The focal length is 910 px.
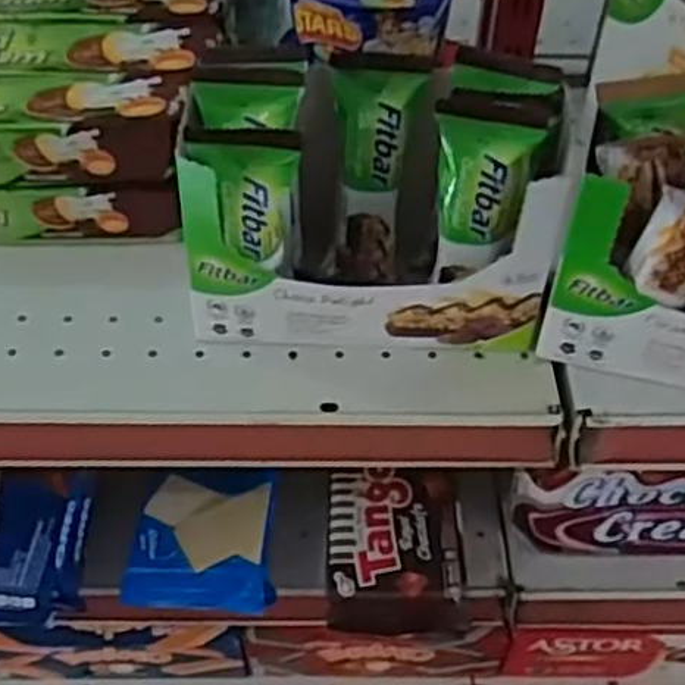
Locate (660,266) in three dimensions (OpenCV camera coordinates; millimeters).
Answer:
(143, -34, 408)

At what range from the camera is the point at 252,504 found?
59.8 cm

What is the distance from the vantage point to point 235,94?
422mm

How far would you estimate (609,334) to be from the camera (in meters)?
0.45

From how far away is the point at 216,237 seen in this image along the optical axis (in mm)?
428

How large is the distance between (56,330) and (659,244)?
31.3 centimetres

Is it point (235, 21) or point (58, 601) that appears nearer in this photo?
point (58, 601)

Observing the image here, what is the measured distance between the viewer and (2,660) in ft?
2.42

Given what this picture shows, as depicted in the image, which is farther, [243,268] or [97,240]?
[97,240]

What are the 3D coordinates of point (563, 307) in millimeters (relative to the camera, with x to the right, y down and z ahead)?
(111, -17, 454)

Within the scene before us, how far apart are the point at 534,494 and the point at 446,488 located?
5.9cm

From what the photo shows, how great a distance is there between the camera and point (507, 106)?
15.84 inches

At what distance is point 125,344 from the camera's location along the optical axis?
49.1 centimetres

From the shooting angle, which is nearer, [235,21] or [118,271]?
[118,271]

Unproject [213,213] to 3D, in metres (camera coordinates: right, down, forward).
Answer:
(-0.059, -0.059, 0.418)

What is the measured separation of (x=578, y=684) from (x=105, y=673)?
1.336 ft

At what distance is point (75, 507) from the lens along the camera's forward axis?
57.2 centimetres

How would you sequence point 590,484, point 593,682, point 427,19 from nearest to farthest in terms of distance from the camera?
point 427,19 < point 590,484 < point 593,682

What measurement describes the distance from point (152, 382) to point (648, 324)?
0.829 feet

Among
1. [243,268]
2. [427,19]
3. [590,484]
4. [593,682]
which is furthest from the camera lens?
[593,682]

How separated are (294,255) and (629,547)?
31.2 cm

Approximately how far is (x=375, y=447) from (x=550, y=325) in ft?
0.36

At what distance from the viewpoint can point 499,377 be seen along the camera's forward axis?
1.586 feet
